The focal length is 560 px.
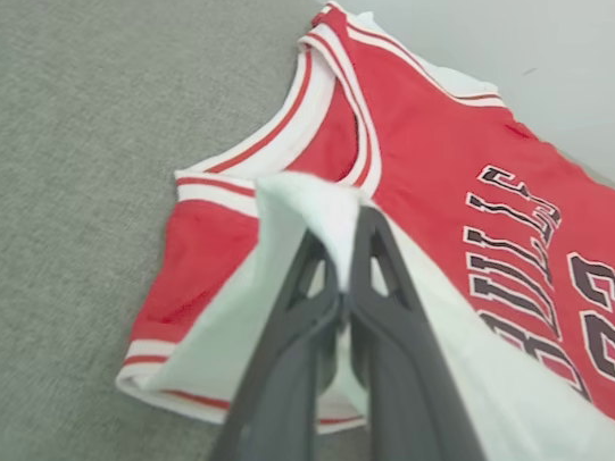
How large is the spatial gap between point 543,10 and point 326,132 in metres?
0.396

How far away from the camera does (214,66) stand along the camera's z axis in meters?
0.281

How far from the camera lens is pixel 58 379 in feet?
0.544

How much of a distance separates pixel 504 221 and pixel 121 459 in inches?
9.23

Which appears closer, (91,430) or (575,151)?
(91,430)

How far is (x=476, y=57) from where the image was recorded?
1.929ft

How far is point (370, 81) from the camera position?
0.327 m

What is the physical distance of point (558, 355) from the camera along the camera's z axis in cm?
26.1

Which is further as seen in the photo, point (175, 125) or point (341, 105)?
point (341, 105)

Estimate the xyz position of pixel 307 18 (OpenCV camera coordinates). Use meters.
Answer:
(0.000, -0.149, 0.383)

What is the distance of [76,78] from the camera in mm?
231

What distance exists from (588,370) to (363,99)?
0.610 ft

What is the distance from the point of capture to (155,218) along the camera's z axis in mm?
210

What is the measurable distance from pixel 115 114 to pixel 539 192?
272 millimetres

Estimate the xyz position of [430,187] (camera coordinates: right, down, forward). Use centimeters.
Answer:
(6.7, -2.3, 29.9)

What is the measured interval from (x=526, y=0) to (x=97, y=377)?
0.548 metres

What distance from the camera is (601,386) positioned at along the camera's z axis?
26.5cm

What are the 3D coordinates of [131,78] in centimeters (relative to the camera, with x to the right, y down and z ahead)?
(-7.8, -6.8, 24.7)

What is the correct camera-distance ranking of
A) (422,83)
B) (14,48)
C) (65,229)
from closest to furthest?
(65,229) → (14,48) → (422,83)

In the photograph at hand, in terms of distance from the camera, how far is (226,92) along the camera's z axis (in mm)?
273

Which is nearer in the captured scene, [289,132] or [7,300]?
[7,300]

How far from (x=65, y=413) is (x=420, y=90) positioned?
0.288 metres

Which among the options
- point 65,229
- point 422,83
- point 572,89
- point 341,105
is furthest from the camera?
point 572,89
